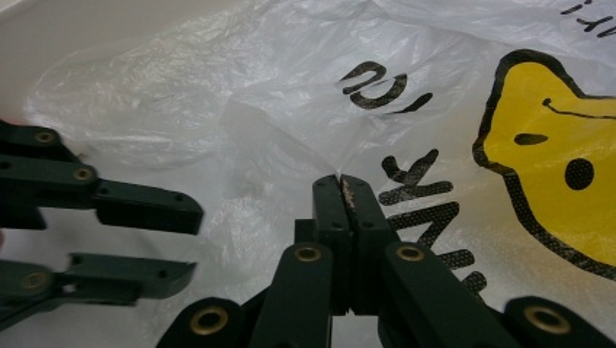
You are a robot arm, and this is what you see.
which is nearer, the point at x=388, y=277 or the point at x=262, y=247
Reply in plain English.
The closer one is the point at x=388, y=277.
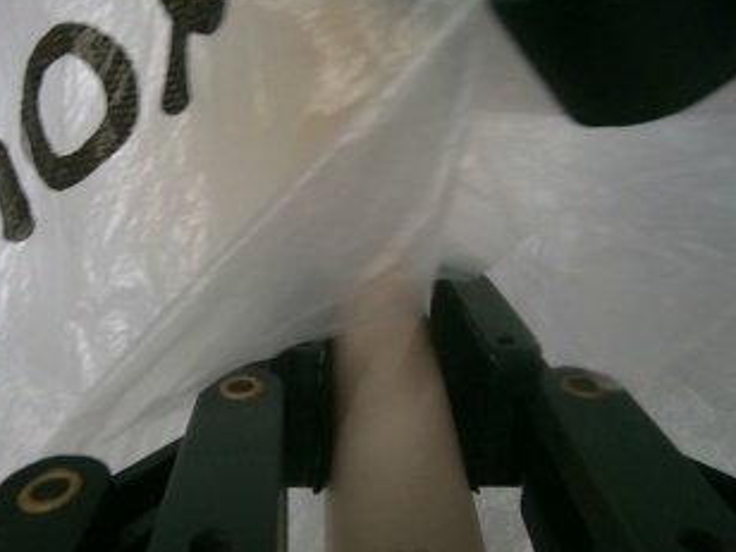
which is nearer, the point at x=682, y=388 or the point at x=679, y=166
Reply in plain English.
The closer one is the point at x=682, y=388.
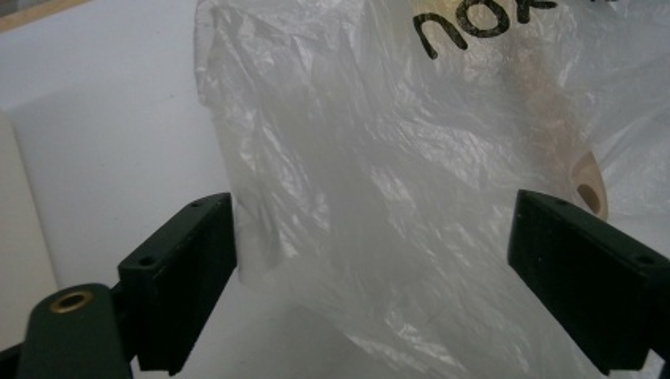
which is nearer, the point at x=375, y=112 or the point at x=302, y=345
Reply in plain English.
The closer one is the point at x=302, y=345.
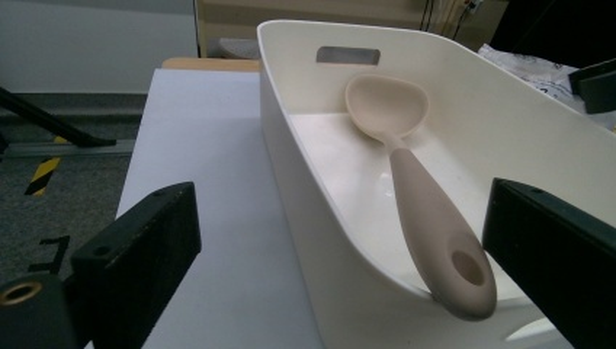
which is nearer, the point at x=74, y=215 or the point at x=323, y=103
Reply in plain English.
The closer one is the point at x=323, y=103.
